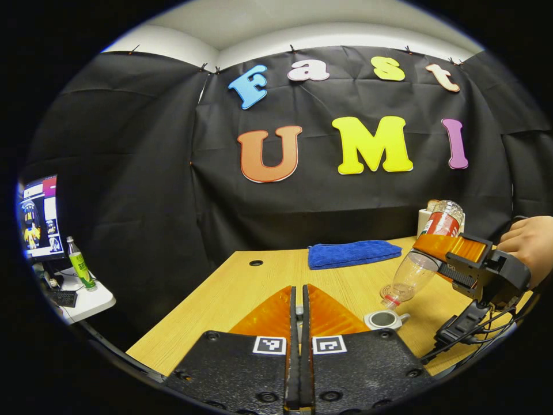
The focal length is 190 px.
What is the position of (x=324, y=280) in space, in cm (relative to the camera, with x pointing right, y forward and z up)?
(13.2, 48.0, -24.0)

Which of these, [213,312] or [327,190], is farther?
[327,190]

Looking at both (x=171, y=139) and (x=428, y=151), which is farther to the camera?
(x=171, y=139)

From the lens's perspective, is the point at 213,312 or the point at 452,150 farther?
the point at 452,150

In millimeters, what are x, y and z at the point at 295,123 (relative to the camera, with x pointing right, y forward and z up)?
(76, 775, 444)

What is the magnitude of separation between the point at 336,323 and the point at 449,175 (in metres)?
0.94

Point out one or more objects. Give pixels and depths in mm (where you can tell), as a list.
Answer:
- folded blue cloth [353, 253]: 579 mm
- desk [233, 288]: 472 mm
- clear plastic water bottle [423, 259]
- lidless white ceramic teapot [385, 319]: 207 mm

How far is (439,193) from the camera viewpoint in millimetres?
593

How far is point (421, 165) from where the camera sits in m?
0.61

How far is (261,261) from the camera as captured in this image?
67.8 cm

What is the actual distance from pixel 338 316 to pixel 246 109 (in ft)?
3.33

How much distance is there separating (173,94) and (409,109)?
1209 mm

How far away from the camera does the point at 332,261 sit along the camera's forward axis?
55.8 cm

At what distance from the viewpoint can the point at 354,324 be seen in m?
0.08

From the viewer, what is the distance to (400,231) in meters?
0.69

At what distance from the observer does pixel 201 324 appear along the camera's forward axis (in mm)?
293

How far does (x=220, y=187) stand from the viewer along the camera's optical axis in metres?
0.83

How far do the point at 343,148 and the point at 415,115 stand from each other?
45.4 cm
